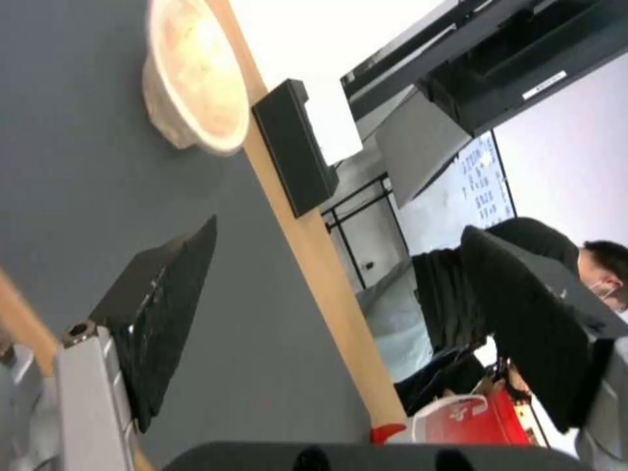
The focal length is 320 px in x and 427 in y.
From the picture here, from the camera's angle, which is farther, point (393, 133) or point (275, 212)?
point (393, 133)

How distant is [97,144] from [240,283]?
0.205 m

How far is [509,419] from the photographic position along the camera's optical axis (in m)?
0.486

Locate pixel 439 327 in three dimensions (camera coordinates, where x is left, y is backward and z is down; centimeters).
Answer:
(-55.0, -137.2, 29.4)

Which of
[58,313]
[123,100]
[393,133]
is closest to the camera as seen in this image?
[58,313]

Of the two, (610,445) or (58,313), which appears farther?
(58,313)

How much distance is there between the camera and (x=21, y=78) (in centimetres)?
24.9

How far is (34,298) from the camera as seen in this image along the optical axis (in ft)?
0.707

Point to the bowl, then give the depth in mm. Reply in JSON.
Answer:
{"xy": [196, 78], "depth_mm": 420}

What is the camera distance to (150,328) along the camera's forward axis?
8.4 centimetres

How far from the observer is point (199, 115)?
0.407m

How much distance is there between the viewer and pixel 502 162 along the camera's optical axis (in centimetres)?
258.2

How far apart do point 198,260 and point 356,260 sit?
320.6 centimetres

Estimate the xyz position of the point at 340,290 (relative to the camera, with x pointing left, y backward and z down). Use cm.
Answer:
(-7.0, -81.3, 10.3)

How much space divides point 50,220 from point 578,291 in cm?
31.1

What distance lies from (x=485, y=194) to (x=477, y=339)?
158.7cm

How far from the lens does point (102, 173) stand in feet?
0.950

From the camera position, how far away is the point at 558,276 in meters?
0.089
